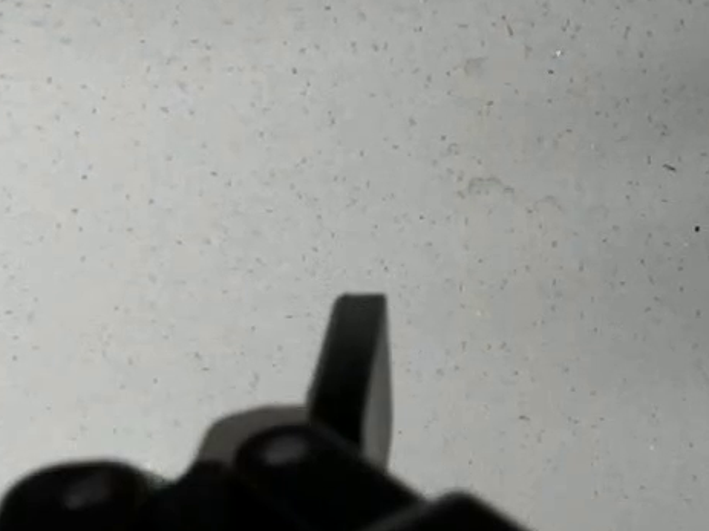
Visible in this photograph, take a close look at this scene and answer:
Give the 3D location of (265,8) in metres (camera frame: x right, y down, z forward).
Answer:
(-0.038, -0.112, 0.490)

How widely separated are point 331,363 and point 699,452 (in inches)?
19.58

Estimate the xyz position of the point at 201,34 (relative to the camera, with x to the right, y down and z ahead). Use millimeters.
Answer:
(-66, -102, 501)

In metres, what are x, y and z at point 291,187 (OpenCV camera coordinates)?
(-0.029, -0.037, 0.535)

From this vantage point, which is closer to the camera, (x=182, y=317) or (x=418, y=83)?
(x=418, y=83)

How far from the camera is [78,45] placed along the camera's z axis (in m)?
0.511

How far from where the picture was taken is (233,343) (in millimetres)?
587

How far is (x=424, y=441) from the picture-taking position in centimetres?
60.7

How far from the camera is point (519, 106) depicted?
49.9cm

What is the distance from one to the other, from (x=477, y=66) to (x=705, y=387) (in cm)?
21.3

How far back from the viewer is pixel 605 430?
1.936 feet

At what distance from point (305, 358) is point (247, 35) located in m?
0.175

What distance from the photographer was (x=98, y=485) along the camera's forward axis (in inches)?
4.41

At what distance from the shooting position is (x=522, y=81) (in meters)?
0.492

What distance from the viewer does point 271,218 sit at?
0.545 m

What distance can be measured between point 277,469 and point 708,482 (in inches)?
21.06

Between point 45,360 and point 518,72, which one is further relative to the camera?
point 45,360

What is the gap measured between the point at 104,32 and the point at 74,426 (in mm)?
229

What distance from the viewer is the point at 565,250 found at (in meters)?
0.535

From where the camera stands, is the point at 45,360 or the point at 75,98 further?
the point at 45,360

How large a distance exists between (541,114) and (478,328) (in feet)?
0.399
